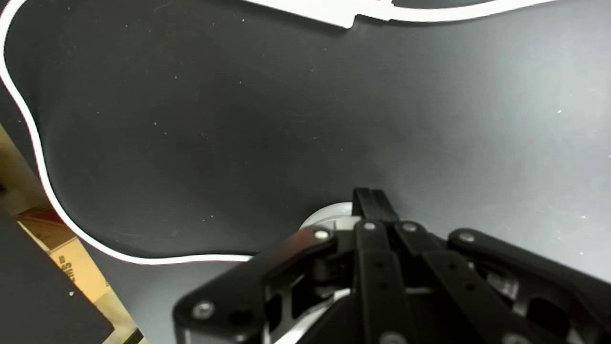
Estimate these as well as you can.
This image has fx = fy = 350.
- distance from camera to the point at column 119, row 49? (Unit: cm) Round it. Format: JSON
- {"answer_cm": 37}
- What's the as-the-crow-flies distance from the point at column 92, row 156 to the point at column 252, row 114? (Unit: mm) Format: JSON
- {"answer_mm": 221}
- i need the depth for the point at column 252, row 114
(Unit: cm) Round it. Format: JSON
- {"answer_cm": 36}
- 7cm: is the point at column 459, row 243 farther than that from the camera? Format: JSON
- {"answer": true}
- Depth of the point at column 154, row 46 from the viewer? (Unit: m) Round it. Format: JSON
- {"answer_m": 0.36}
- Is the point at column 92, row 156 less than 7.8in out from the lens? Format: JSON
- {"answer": false}
